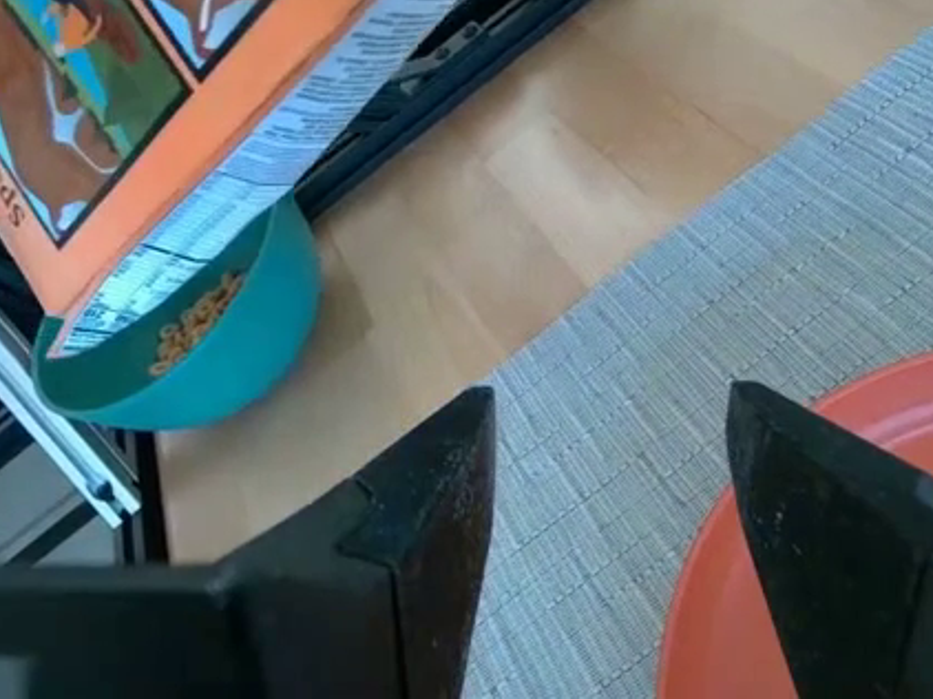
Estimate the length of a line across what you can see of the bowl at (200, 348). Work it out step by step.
True size: about 13.3 cm
Edge pixels: (55, 408), (316, 273)
Size in pixels = sqrt((316 - 55)^2 + (408 - 273)^2) = 294 px
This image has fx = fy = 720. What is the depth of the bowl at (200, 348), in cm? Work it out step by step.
Depth = focal length * true size / size in pixels = 720 * 13.3 / 294 = 32.6 cm
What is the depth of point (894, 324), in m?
0.248
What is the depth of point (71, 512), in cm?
40.5
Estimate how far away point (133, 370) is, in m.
0.374
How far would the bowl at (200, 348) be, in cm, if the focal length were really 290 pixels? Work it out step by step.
Depth = focal length * true size / size in pixels = 290 * 13.3 / 294 = 13.1 cm
